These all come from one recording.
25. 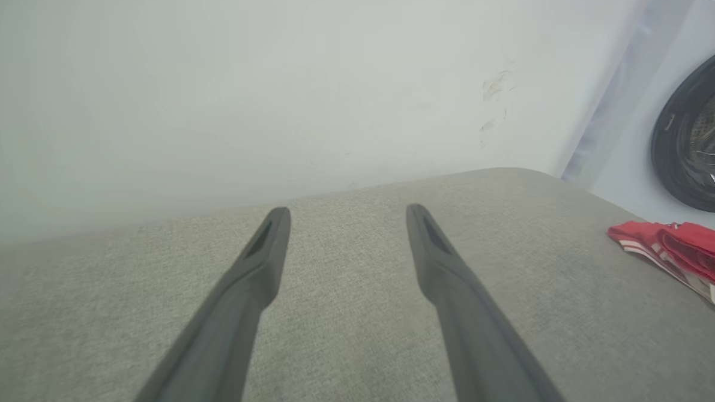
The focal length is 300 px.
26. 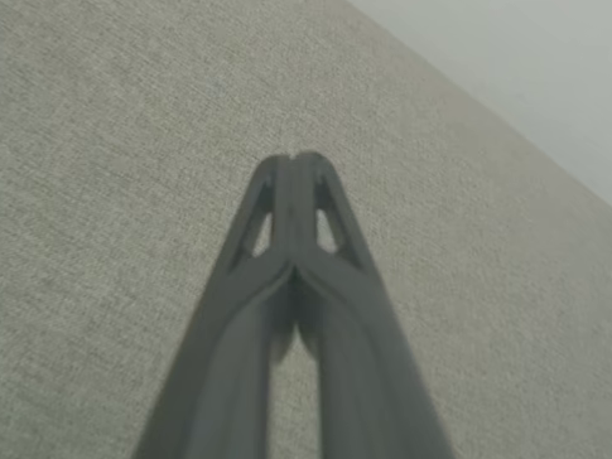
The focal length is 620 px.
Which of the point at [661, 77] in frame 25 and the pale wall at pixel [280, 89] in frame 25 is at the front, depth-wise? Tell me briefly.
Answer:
It's the pale wall at pixel [280, 89] in frame 25.
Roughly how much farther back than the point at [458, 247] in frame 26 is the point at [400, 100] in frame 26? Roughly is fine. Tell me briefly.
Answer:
The gap is 5 cm.
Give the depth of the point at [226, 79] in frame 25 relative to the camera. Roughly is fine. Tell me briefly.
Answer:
Roughly 40 cm.
